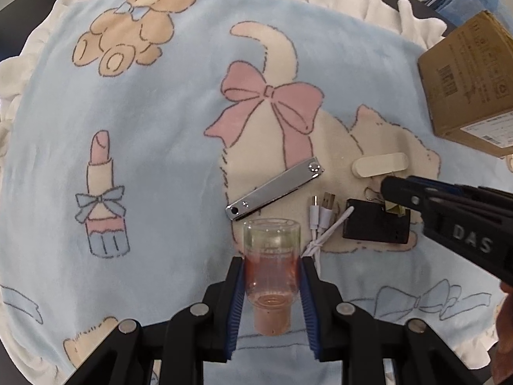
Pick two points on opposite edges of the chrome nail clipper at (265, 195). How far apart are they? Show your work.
Physical size ≈ 7.9 cm
Edge pixels: (228, 217), (319, 163)
Apparent size = √((319 − 228)² + (217 − 163)²) = 106 px
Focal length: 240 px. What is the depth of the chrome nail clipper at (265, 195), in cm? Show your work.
Depth = focal length × physical size ÷ apparent size = 240 × 7.9 ÷ 106 = 17.9 cm
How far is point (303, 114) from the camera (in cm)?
19.0
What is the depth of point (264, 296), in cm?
11.6
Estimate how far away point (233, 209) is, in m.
0.174
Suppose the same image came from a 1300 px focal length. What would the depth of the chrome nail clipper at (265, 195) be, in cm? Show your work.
Depth = focal length × physical size ÷ apparent size = 1300 × 7.9 ÷ 106 = 96.9 cm
